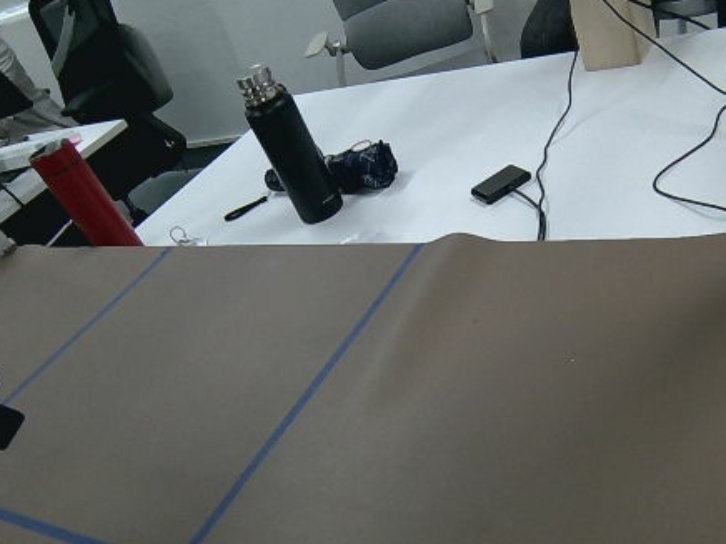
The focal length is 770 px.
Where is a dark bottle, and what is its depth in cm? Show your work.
Position in the image: (275, 118)
Edge pixels: (251, 73), (327, 219)
Size in the image = sqrt((327 - 251)^2 + (219 - 73)^2) = 165 px
True size ≈ 22.7 cm
Distance from the camera = focal length * true size / size in the image = 770 * 22.7 / 165 = 105.9 cm
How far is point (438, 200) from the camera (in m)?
1.086
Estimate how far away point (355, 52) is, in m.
2.507
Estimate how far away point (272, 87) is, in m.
1.047
